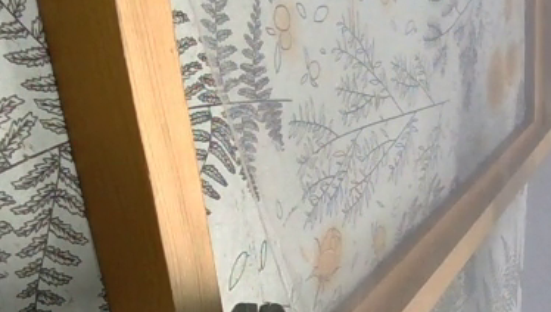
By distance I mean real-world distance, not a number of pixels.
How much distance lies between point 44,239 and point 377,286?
0.169 m

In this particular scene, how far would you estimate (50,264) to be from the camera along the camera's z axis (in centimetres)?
12.5

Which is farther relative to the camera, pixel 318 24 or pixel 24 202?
pixel 318 24

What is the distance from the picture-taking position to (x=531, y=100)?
19.76 inches

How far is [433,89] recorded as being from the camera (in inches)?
12.32

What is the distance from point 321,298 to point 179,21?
11.3cm

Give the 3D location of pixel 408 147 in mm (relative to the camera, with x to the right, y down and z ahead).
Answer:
(59, -3, 286)

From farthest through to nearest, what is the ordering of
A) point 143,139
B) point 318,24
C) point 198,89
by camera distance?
1. point 318,24
2. point 198,89
3. point 143,139

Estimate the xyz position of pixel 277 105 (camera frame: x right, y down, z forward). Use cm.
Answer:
(0.1, -1.5, 19.5)

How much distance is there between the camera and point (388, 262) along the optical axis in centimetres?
27.2

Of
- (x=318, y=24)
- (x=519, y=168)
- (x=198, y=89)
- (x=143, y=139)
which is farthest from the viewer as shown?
(x=519, y=168)

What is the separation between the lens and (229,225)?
0.574ft

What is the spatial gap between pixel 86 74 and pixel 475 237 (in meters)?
0.269

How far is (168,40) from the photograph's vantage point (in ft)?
0.412

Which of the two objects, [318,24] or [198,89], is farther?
[318,24]

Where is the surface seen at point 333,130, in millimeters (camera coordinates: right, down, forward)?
(20, -9, 225)

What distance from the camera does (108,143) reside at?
0.124 m

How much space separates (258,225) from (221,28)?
0.187 ft

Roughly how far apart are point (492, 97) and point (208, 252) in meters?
0.317

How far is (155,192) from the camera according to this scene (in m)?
0.122

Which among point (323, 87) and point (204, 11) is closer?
point (204, 11)

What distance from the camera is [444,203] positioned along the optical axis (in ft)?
1.093
